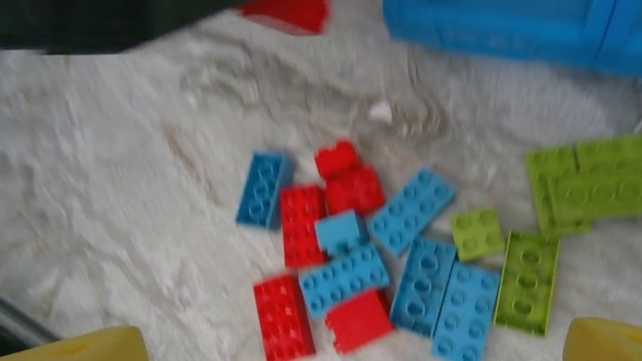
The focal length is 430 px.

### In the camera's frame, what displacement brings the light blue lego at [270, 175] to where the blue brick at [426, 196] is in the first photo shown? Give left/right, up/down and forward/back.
5 in to the right, 1 in down, 2 in back.

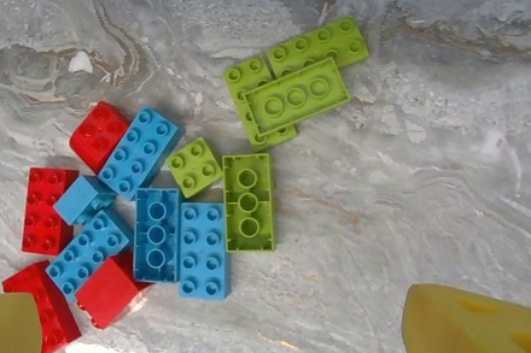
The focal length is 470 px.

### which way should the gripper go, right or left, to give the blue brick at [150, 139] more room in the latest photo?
Right.

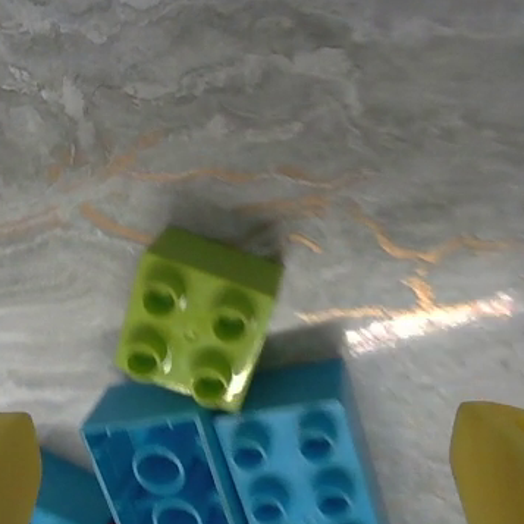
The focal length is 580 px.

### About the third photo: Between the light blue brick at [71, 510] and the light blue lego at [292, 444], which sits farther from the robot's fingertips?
The light blue brick.

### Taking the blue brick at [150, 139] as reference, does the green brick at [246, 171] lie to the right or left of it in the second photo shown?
Right.

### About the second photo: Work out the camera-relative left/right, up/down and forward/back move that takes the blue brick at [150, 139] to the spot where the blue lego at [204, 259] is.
2 in to the right, 3 in down, 1 in back.

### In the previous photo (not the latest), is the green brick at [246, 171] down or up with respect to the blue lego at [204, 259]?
Up.

